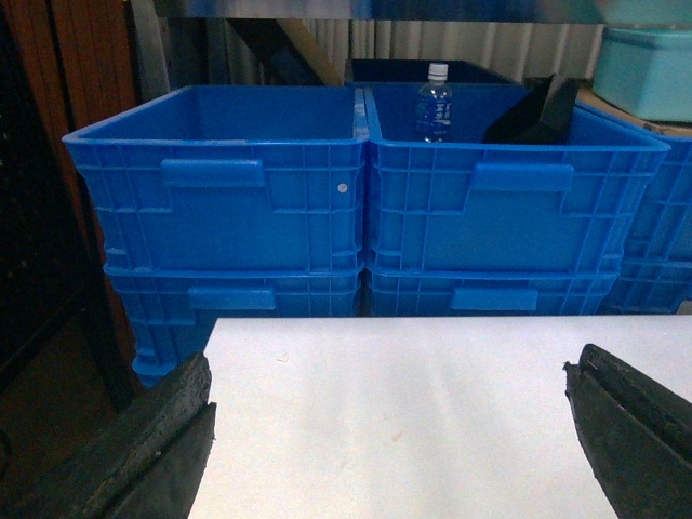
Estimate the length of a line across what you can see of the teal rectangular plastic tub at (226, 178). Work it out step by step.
Actual size ≈ 29.2 cm
Edge pixels: (84, 178), (362, 178)
Size in the image = 362 - 84 = 278 px
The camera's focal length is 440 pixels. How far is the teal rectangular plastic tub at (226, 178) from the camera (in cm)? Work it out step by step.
Depth = focal length · actual size / size in the image = 440 · 29.2 / 278 = 46.2 cm
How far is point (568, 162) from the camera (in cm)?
45.1
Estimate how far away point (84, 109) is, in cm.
79.8
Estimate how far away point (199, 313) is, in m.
0.538
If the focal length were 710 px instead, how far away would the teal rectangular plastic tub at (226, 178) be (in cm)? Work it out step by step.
Depth = focal length · actual size / size in the image = 710 · 29.2 / 278 = 74.6 cm
